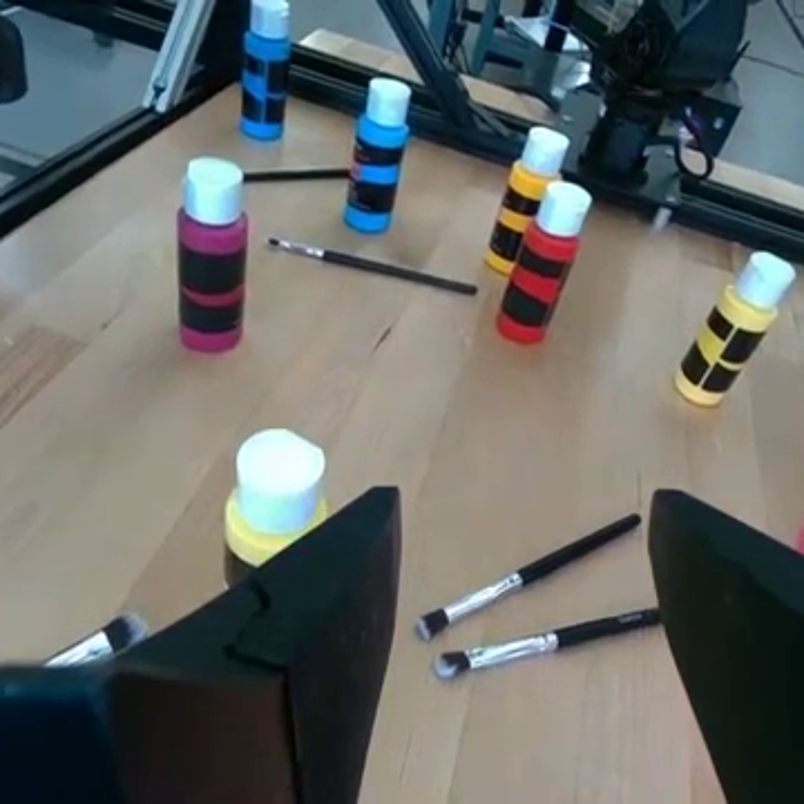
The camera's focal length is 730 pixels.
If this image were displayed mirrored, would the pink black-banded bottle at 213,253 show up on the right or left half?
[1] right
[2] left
1
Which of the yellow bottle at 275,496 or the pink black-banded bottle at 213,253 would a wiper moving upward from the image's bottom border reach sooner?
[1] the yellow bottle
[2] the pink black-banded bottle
1
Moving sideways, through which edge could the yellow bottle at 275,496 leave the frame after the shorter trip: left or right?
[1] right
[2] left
2
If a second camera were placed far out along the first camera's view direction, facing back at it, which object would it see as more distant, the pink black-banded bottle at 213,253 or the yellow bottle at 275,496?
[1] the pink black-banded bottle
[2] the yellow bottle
2
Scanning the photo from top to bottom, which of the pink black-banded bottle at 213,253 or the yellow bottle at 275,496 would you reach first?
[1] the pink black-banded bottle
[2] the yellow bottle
1
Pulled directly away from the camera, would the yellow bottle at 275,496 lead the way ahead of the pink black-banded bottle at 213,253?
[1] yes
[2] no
2
